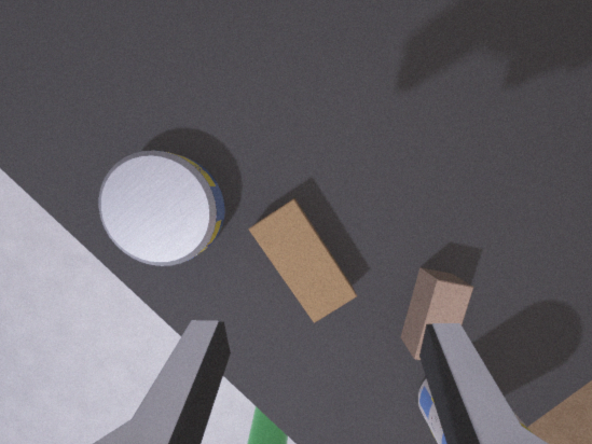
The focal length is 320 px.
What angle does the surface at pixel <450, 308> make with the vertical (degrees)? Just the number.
90

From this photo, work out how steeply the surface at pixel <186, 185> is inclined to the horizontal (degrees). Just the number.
0

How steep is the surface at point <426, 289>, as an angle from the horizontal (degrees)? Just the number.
90

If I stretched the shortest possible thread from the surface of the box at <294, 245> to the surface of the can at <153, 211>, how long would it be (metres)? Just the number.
0.024

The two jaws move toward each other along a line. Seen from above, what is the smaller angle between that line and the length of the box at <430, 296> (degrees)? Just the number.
78

